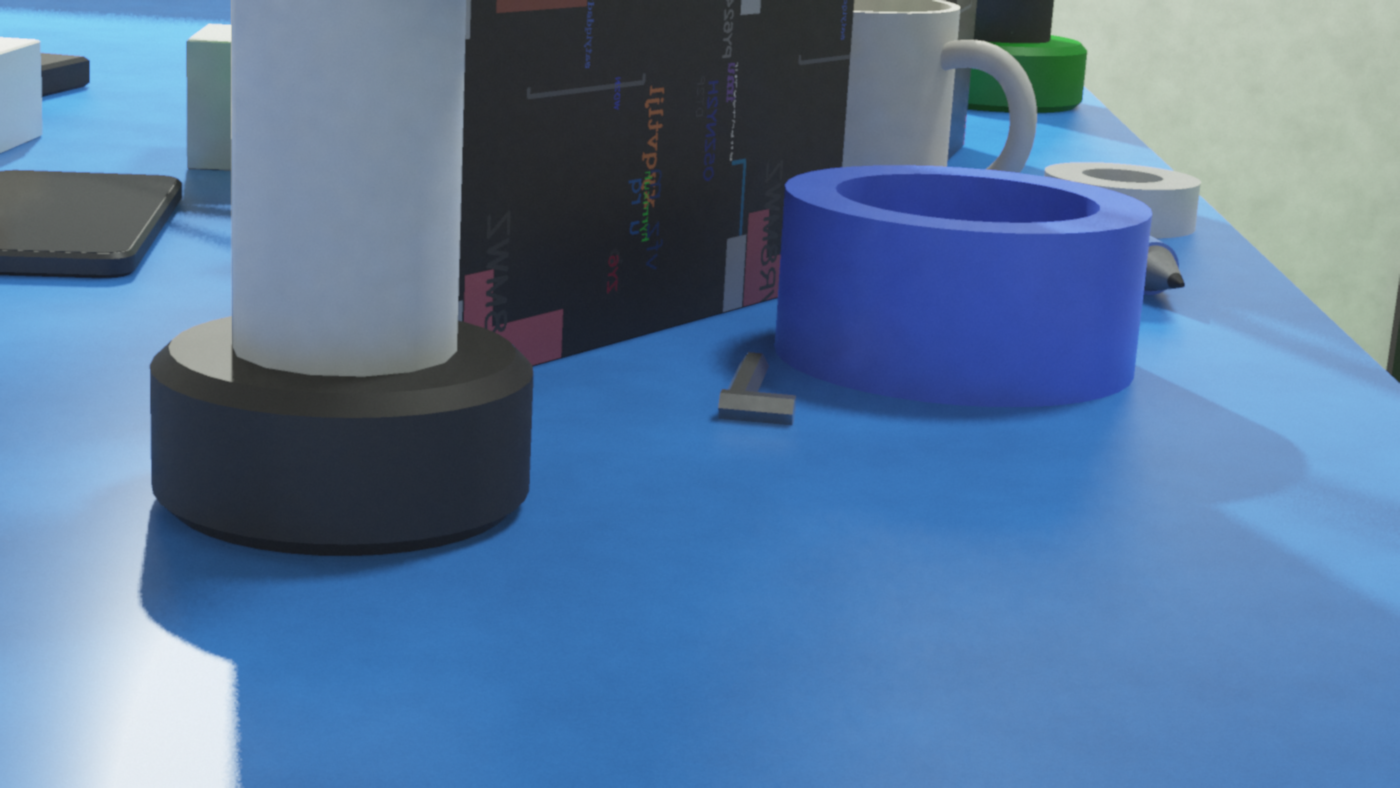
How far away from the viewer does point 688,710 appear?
0.391 meters

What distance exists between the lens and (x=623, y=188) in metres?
0.631

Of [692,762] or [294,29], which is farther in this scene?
[294,29]

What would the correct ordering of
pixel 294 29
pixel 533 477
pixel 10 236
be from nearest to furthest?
pixel 294 29 → pixel 533 477 → pixel 10 236

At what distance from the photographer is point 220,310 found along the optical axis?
0.657 meters

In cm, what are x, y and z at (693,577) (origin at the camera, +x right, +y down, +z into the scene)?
(-0.1, 3.8, 45.7)

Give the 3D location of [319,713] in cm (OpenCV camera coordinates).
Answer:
(-6.6, 5.5, 38.1)

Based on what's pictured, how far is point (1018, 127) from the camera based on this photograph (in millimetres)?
793

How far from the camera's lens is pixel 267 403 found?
44.7 centimetres

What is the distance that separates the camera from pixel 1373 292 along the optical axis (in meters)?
3.954

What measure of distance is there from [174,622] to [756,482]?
15.5cm

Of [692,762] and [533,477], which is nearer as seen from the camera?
[692,762]

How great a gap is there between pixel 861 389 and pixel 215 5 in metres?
0.977

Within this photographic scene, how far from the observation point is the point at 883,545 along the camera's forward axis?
483 mm

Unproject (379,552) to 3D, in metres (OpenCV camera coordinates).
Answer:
(-0.066, 0.033, 0.459)

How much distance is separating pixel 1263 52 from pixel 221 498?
3.620 m

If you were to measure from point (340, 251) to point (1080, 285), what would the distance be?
0.228 m

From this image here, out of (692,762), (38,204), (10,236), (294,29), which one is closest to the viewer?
(692,762)

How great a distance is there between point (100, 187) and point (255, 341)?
13.82 inches

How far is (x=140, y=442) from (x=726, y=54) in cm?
22.6

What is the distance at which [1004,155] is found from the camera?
79.8cm

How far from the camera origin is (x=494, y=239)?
23.14 inches

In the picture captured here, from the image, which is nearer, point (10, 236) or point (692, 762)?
point (692, 762)
